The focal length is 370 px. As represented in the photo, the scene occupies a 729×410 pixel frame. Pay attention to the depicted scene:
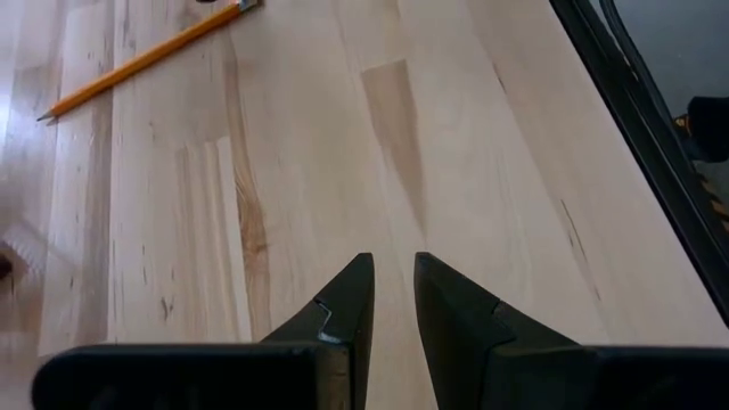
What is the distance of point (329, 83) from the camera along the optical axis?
0.256 m

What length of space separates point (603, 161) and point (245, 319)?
230mm

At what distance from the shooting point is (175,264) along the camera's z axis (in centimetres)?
23.1

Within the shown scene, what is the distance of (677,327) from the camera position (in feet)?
0.611

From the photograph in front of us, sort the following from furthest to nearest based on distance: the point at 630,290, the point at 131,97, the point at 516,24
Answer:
the point at 131,97
the point at 516,24
the point at 630,290

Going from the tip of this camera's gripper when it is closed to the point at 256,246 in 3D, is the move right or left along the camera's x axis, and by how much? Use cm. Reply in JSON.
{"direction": "left", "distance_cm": 7.8}

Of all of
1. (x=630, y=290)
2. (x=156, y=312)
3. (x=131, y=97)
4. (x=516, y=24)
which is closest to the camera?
(x=630, y=290)

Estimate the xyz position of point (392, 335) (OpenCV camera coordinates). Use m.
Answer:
(0.014, 0.070, 0.201)

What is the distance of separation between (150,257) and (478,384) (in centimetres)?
23.3

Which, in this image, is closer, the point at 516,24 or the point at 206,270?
the point at 206,270

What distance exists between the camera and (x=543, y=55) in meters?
0.240

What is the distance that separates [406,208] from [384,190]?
1.8 cm

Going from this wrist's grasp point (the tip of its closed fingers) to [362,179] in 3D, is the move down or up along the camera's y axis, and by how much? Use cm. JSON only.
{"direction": "up", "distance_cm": 3.7}

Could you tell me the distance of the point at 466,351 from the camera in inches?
2.60

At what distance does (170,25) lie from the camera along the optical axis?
29.5 centimetres

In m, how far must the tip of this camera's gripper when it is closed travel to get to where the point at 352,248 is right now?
0.113

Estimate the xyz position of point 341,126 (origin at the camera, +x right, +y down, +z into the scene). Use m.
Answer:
(-0.017, -0.054, 0.244)

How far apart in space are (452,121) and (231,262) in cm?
16.4

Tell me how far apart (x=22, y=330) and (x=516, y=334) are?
0.975 feet

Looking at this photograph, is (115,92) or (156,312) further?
(115,92)

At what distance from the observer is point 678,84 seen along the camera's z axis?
219mm

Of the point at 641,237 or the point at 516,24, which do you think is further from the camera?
the point at 516,24

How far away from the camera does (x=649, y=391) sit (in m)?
0.036

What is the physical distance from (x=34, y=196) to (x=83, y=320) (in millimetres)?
105

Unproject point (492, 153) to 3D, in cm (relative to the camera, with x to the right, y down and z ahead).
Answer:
(7.7, -3.4, 22.5)

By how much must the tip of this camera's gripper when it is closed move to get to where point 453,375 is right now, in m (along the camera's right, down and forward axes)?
(0.007, 0.014, -0.037)

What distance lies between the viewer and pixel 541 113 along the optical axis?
22.9cm
